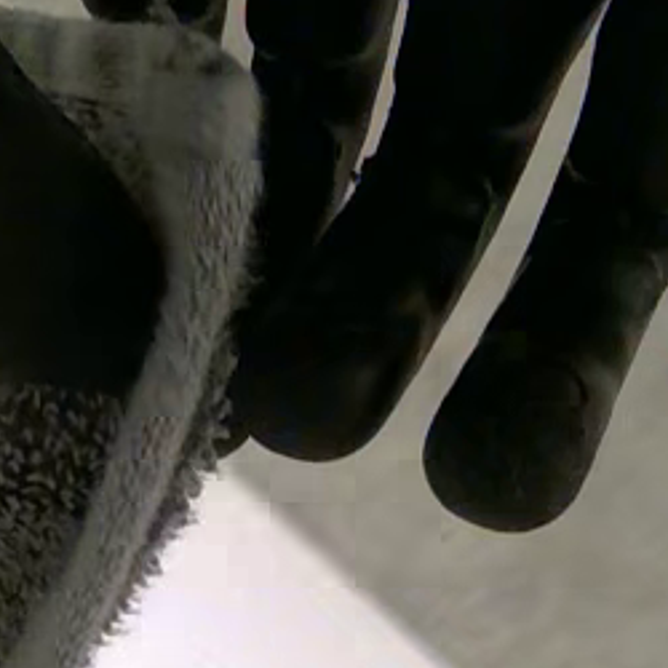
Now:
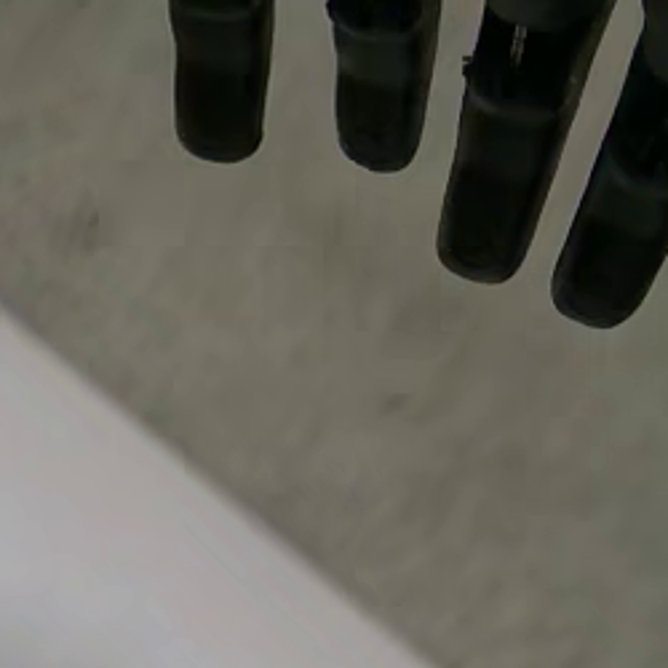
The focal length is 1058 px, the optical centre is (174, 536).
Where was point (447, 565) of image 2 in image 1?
[532, 644]
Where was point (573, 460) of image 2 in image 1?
[641, 564]
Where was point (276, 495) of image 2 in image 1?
[390, 579]
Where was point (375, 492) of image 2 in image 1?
[472, 581]
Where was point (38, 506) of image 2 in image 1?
[200, 592]
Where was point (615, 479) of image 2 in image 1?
out of view
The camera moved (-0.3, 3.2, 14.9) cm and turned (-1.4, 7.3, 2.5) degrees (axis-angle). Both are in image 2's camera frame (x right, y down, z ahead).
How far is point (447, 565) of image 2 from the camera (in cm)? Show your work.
Same point in image 1: (532, 644)
Lens distortion: small
Corrected for the turn = (532, 644) rotated by (1.4, -7.3, -2.5) degrees = (390, 602)
Disparity in x = 390 - 447 = -57 px
Pixels from centre = 390 - 174 = 216 px
Depth = (focal length × move right - pixels from centre × move ahead) / disparity = (1058 × (-0.3) - 216 × 14.9) / (-57) = (-317.4 - 3218.4) / (-57) = -3535.8 / (-57) = 62.0 cm
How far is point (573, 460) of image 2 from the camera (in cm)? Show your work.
Same point in image 1: (641, 564)
Lens distortion: small
Corrected for the turn = (641, 564) rotated by (1.4, -7.3, -2.5) degrees = (488, 521)
Disparity in x = 488 - 573 = -85 px
Pixels from centre = 488 - 174 = 314 px
Depth = (focal length × move right - pixels from centre × move ahead) / disparity = (1058 × (-0.3) - 314 × 14.9) / (-85) = (-317.4 - 4678.6) / (-85) = -4996 / (-85) = 58.8 cm
